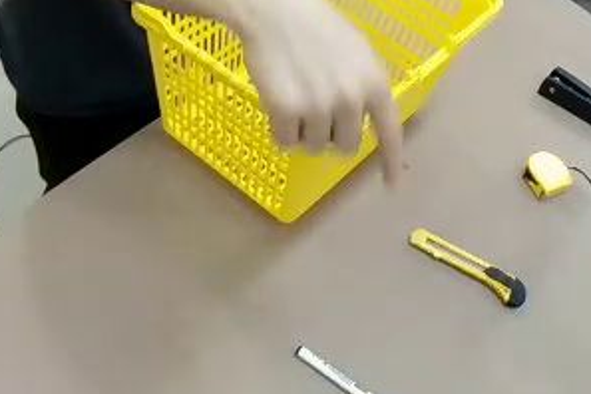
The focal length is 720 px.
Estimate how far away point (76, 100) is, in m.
0.855
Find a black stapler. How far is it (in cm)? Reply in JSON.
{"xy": [580, 100], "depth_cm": 96.7}
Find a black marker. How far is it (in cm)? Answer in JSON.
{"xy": [355, 391], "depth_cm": 68.1}
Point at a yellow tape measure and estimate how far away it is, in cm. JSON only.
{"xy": [548, 174], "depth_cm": 87.7}
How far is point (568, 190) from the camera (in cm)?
89.8
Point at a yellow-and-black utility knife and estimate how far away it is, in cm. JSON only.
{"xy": [468, 267], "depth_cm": 78.4}
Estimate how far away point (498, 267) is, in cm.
78.7
